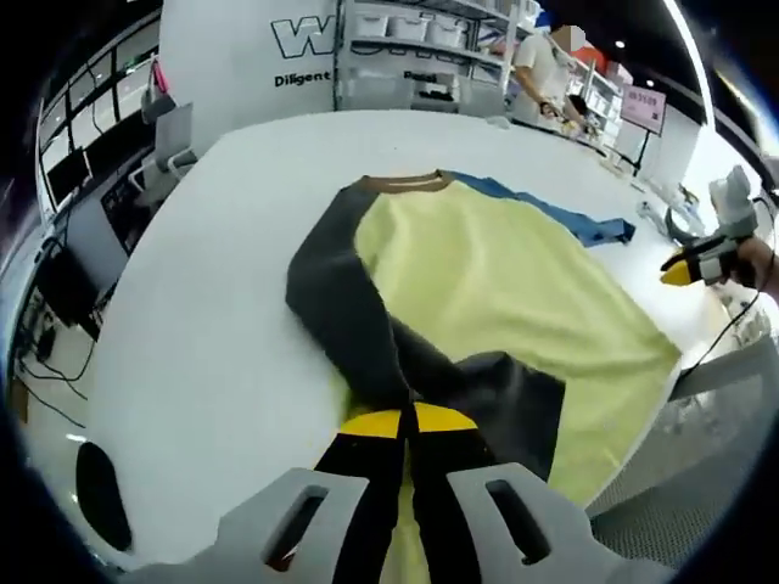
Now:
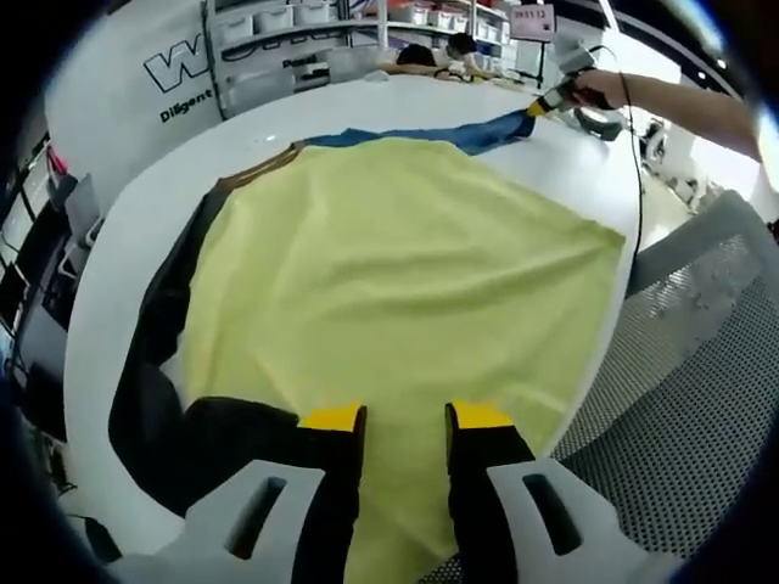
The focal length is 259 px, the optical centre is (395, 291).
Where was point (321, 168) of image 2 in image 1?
[474, 210]
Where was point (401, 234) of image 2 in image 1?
[541, 302]
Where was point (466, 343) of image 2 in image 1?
[574, 404]
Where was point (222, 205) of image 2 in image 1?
[371, 203]
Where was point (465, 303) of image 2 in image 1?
[578, 374]
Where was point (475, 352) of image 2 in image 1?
[578, 411]
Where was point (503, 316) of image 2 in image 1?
[597, 391]
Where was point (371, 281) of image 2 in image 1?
[521, 336]
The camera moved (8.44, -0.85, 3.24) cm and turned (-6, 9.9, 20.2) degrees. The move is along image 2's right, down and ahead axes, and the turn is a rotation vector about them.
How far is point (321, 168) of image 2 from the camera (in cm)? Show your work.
In image 1: (474, 210)
Lens distortion: too large to triangulate
Depth ≈ 26.6 cm
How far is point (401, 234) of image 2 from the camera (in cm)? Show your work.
In image 1: (541, 302)
Lens distortion: too large to triangulate
Depth ≈ 19.6 cm
